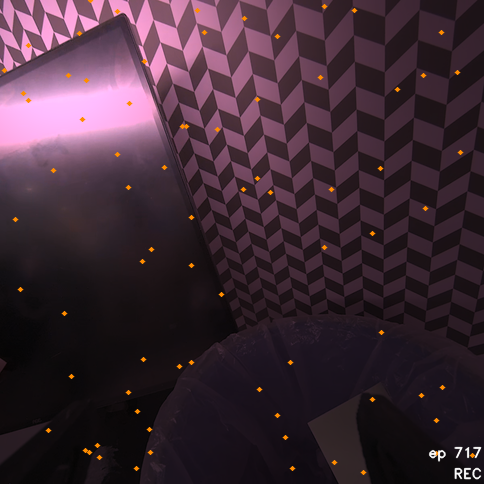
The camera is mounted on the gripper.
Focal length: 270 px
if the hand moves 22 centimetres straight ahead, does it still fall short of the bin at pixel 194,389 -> Nope
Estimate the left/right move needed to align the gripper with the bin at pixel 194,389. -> Something like 1.4 centimetres to the left.
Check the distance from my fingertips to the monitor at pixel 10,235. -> Distance is 28.7 centimetres.
